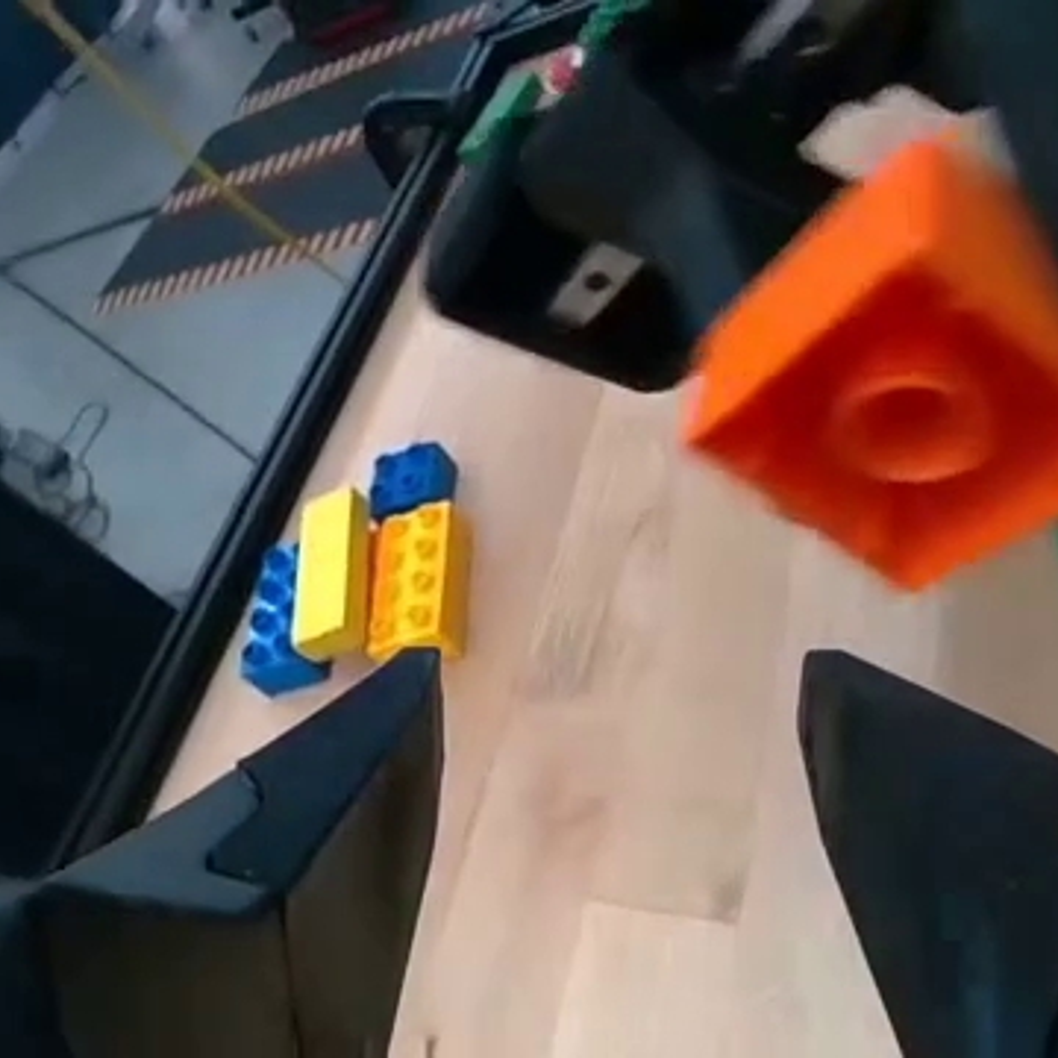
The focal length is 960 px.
depth at the yellow block near column 336, row 533 (m)	0.380
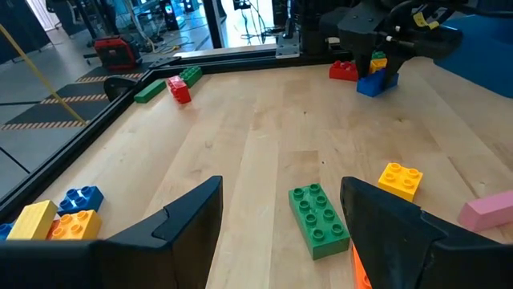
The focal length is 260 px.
depth at the pink bar (m)	0.201
